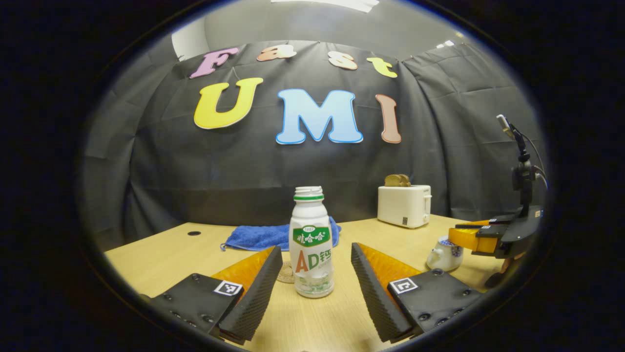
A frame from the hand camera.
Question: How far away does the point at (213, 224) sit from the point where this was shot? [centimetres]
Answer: 55.8

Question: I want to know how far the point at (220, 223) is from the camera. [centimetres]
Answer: 56.0

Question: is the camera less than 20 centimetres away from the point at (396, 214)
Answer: no

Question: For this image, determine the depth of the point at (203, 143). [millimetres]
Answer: 543

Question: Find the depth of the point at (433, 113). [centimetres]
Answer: 64.7

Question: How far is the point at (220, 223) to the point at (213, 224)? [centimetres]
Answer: 4.9

